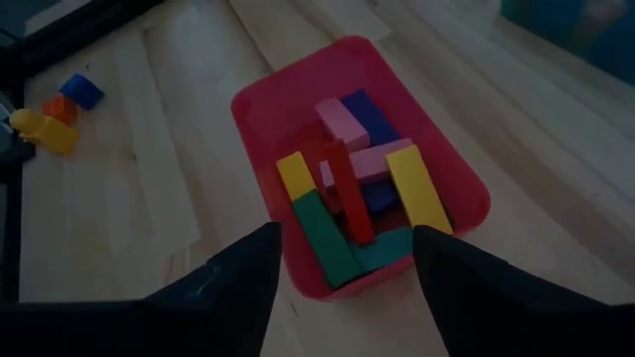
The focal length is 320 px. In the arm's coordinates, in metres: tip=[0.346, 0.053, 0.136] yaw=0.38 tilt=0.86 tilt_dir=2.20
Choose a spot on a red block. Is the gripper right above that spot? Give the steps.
Red block: pixel (335, 150)
Spot straight below the gripper: (381, 278)
Gap right in the picture ≈ -0.024 m
Gap up in the picture ≈ 0.087 m
Picture right, in the arm's axes = (cos(yaw), sin(yaw)) = (cos(0.38), sin(0.38)) = (0.929, 0.371)
Picture up, in the arm's axes = (-sin(yaw), cos(yaw)) = (-0.371, 0.929)
Move = gap right * picture right + gap up * picture up = -0.024 * (0.929, 0.371) + 0.087 * (-0.371, 0.929) = (-0.055, 0.072) m
Target = tip + move = (0.346, 0.053) + (-0.055, 0.072) = (0.291, 0.125) m
Length of the move = sqrt((-0.055)^2 + 0.072^2) = 0.091 m
Lined up (within 0.02 m)? 0.091 >= 0.02, so no
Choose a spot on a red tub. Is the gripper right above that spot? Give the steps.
Red tub: pixel (279, 124)
Spot straight below the gripper: (381, 278)
Gap right in the picture ≈ -0.089 m
Gap up in the picture ≈ 0.153 m
Picture right, in the arm's axes = (cos(yaw), sin(yaw)) = (cos(0.38), sin(0.38)) = (0.929, 0.371)
Picture up, in the arm's axes = (-sin(yaw), cos(yaw)) = (-0.371, 0.929)
Move = gap right * picture right + gap up * picture up = -0.089 * (0.929, 0.371) + 0.153 * (-0.371, 0.929) = (-0.139, 0.109) m
Target = tip + move = (0.346, 0.053) + (-0.139, 0.109) = (0.207, 0.162) m
Length of the move = sqrt((-0.139)^2 + 0.109^2) = 0.177 m
Lined up (within 0.02 m)? 0.177 >= 0.02, so no
